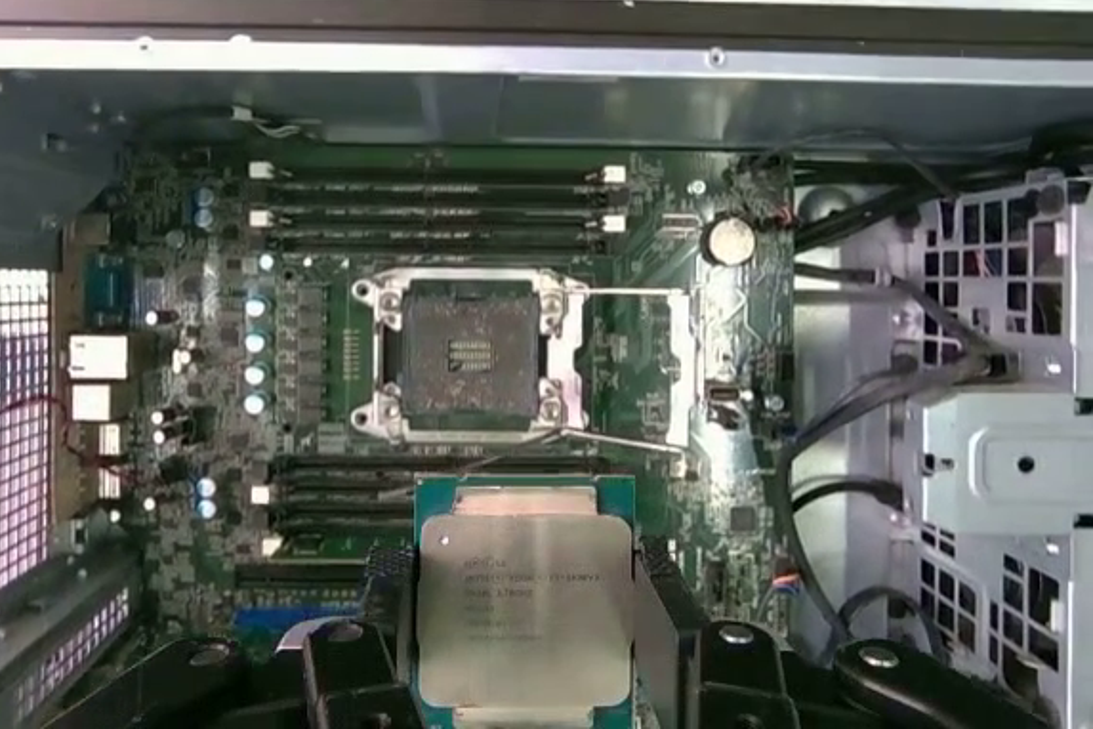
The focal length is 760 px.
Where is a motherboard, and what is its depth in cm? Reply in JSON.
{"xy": [374, 317], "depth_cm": 32.8}
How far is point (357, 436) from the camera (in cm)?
32.9
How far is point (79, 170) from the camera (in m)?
0.261
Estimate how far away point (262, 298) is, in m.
0.327
